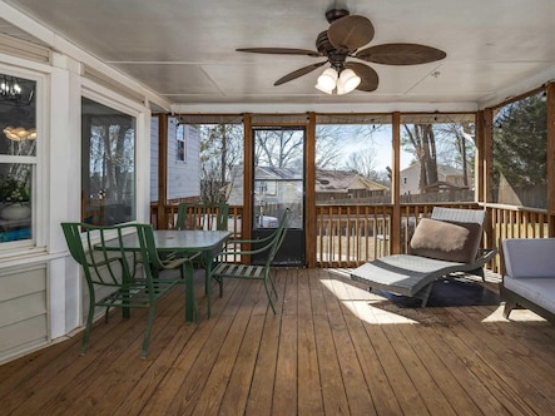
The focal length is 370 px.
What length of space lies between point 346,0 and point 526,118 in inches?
130

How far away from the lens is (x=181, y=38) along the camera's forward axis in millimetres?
3157

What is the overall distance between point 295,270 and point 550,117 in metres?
3.71

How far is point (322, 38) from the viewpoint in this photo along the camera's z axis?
8.14ft

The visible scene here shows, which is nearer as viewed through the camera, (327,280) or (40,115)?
(40,115)

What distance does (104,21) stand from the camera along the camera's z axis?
9.45 feet

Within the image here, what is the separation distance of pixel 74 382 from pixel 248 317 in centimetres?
141

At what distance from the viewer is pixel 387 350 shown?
277 cm

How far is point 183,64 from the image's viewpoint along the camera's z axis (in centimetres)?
385

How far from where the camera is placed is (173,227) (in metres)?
5.74

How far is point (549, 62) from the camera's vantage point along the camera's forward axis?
3.42 m

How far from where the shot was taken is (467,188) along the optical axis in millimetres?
5463

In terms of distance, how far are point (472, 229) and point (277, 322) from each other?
248cm

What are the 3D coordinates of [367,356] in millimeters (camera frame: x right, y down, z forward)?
(660, 1059, 2690)

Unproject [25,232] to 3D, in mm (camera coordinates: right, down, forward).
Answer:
(-1882, 172, 3145)

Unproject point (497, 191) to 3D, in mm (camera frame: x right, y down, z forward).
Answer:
(3120, -235, 4921)

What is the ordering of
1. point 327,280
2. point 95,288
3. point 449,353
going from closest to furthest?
point 449,353, point 95,288, point 327,280

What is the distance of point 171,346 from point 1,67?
2350 millimetres

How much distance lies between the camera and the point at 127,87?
172 inches

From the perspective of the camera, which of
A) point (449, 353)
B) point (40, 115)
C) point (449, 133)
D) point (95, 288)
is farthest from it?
point (449, 133)

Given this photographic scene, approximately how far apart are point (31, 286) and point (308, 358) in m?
2.13

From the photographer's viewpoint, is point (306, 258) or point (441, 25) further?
point (306, 258)
